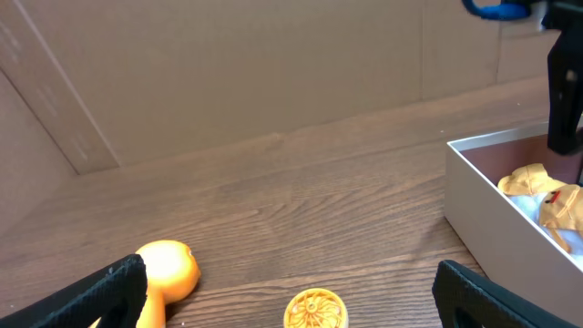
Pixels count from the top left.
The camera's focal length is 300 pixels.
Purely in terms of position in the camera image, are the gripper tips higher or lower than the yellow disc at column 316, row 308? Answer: higher
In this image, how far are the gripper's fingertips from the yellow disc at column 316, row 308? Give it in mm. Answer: 164
